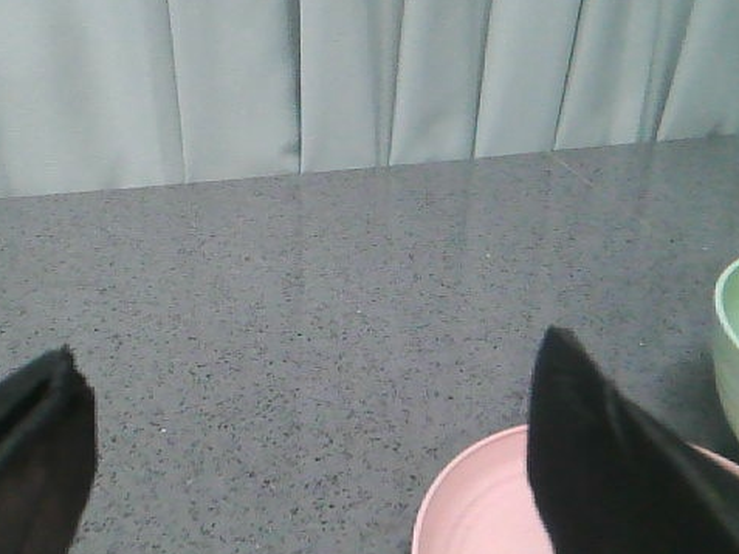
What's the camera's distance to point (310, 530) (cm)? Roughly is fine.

39

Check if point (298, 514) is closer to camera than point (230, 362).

Yes.

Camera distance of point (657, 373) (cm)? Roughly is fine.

51

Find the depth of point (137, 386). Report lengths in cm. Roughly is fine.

47

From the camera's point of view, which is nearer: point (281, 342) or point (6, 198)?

point (281, 342)

